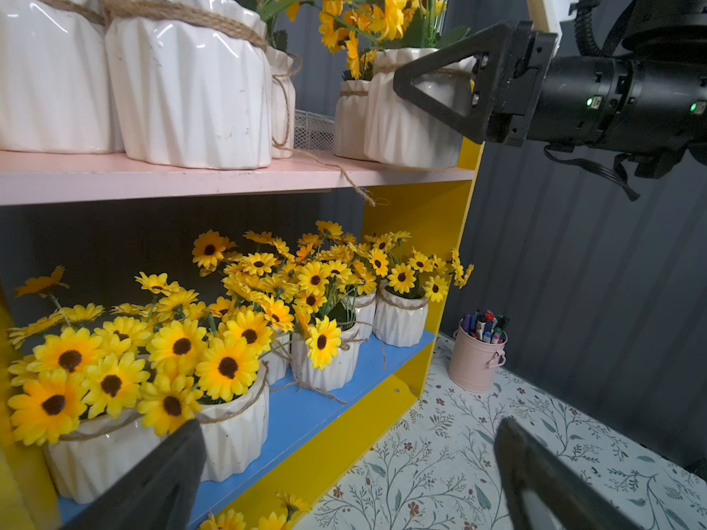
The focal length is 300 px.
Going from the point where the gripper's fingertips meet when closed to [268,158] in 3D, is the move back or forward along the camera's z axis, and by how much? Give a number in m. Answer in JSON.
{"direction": "forward", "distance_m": 0.104}

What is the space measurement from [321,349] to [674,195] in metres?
0.663

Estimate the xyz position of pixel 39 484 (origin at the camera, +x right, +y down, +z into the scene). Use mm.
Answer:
(-206, 135, 190)

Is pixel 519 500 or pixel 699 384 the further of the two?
pixel 699 384

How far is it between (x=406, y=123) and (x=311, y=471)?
0.441m

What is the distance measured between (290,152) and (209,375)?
17.7 centimetres

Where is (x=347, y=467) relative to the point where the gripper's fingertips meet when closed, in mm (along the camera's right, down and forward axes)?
(-9, 232, 347)

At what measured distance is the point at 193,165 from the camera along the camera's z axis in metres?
0.165

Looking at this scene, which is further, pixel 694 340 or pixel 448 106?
pixel 694 340

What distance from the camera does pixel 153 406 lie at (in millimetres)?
165

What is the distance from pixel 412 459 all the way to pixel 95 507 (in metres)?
0.501

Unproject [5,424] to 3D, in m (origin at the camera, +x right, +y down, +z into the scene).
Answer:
(-0.182, 0.078, 0.151)

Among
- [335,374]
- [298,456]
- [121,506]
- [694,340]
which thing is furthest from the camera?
[694,340]

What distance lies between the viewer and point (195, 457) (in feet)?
0.290

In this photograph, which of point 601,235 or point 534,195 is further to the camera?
point 534,195

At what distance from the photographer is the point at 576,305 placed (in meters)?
0.644

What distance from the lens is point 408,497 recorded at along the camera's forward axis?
42.1 cm

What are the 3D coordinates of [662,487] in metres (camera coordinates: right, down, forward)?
(0.497, 0.336, 0.487)

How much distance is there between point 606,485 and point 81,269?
844mm

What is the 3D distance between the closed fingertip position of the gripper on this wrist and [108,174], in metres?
0.147

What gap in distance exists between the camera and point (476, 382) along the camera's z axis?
0.617 meters

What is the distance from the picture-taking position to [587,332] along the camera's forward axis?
64.0 cm

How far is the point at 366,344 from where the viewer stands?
18.99 inches

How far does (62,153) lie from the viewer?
15.8 cm

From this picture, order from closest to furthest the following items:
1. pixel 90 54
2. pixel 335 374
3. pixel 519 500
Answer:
pixel 519 500
pixel 90 54
pixel 335 374

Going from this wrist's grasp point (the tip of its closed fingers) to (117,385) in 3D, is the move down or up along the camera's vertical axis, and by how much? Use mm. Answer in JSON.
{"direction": "down", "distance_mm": 23}

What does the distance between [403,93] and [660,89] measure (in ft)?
0.548
